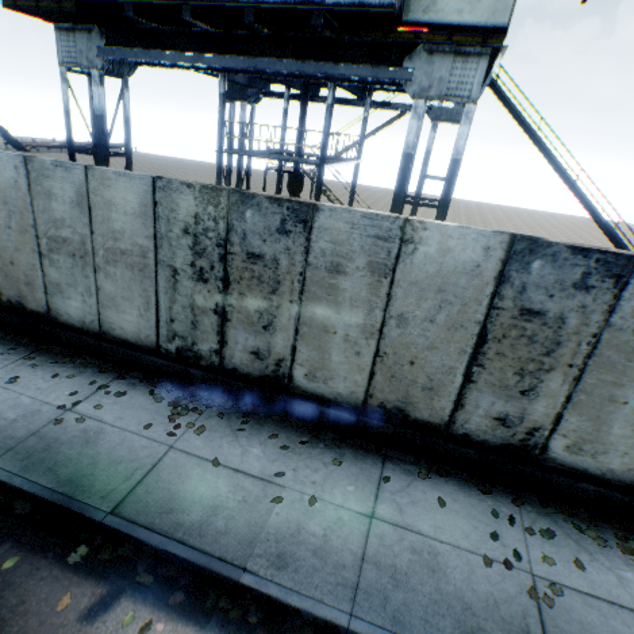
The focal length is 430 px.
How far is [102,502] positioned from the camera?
193 inches

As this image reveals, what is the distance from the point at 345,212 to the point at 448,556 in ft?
14.4

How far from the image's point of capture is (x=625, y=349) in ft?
18.0

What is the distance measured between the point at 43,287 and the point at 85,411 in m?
2.77

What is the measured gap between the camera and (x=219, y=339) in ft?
22.9

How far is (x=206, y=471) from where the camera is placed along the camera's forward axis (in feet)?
18.6

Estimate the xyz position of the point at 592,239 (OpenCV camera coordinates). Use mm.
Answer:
(17856, -4873, 30732)

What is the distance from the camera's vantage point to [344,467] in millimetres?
6211

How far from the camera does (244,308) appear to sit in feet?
21.8

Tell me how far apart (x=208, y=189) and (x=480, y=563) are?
5.92 metres

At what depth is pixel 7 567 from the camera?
163 inches

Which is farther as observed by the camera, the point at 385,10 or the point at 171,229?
the point at 385,10

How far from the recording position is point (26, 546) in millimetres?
4393

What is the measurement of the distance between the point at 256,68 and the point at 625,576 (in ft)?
36.3

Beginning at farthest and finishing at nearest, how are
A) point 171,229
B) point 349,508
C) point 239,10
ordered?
point 239,10 > point 171,229 > point 349,508

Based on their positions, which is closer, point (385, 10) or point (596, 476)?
point (596, 476)

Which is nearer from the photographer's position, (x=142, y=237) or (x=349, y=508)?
(x=349, y=508)

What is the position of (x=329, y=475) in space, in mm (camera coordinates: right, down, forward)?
(155, 2248, 6000)

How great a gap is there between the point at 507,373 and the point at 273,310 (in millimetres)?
3324

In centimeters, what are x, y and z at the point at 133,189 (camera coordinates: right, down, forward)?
(-281, -191, 648)

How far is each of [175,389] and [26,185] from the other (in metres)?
4.21

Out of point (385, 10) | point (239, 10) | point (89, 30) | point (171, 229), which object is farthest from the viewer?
point (89, 30)

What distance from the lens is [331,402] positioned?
6794mm
